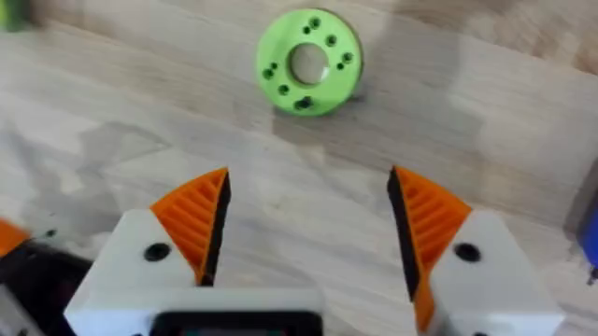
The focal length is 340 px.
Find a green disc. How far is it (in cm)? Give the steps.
Location: (306, 26)
Endpoints: (257, 62), (362, 62)
Size in the image = 362 - 257 = 105 px
True size ~ 8.9 cm
Depth = focal length * true size / size in the image = 340 * 8.9 / 105 = 28.8 cm
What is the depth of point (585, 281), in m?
0.35
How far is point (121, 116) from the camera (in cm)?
35.7
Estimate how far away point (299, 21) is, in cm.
27.7
